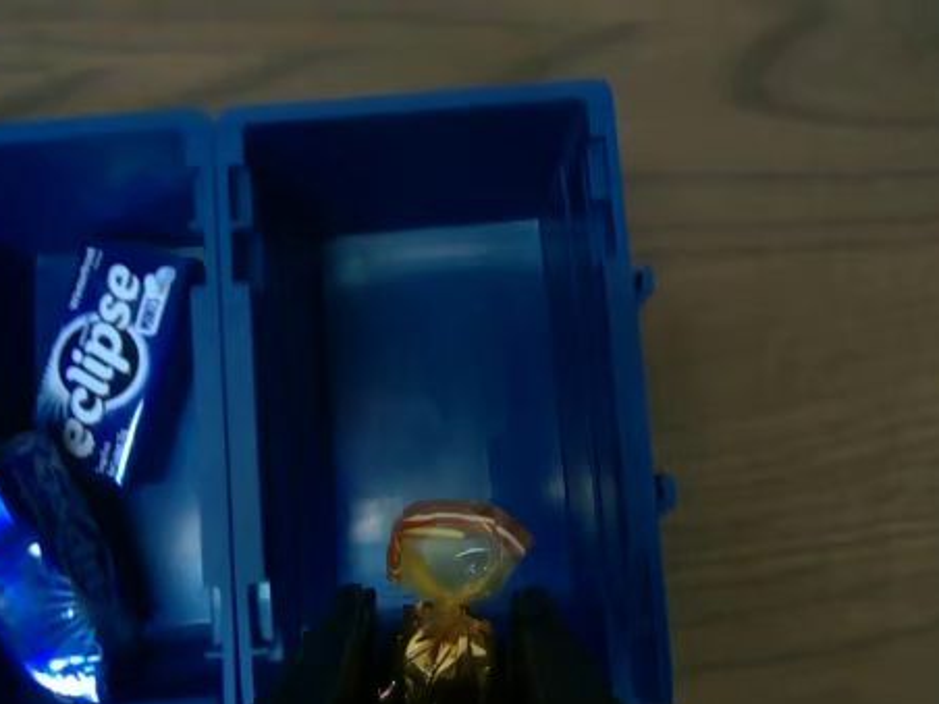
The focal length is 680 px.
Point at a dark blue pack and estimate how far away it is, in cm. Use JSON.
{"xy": [111, 352], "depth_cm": 21.5}
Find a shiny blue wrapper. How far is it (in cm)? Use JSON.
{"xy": [19, 530], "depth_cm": 17.6}
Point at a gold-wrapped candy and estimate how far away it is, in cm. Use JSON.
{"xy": [458, 549], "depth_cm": 9.5}
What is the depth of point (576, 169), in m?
0.181
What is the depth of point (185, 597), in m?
0.229
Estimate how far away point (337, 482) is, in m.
0.235
